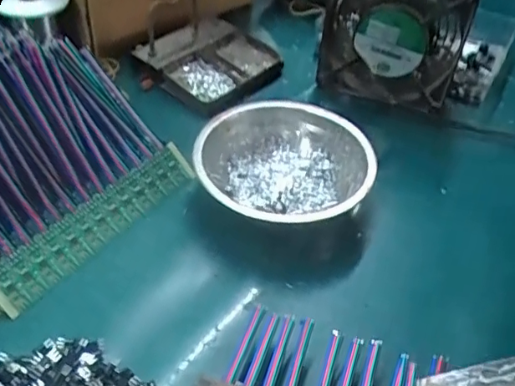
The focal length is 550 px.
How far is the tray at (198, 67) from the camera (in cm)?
51.4
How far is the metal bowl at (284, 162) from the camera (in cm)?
39.6
